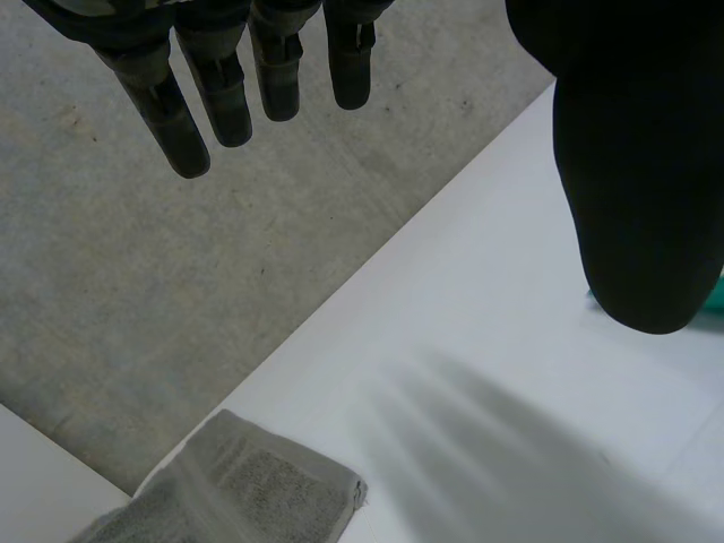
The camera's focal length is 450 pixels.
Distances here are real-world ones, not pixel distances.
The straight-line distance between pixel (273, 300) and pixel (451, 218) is 0.288 metres.
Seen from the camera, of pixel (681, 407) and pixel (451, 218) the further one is pixel (451, 218).
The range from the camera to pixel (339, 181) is 0.675 metres.
